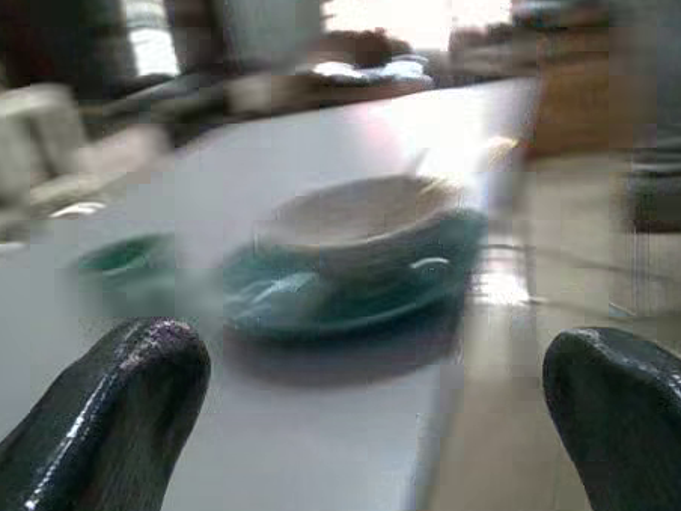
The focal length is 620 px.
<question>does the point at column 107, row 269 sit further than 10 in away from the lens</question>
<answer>Yes.</answer>
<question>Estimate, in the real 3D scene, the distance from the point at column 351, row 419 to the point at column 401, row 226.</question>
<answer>Approximately 160 mm.</answer>
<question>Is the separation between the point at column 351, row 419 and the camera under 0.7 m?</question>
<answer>Yes.</answer>
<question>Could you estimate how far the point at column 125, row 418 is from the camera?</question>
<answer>Approximately 72 mm.</answer>
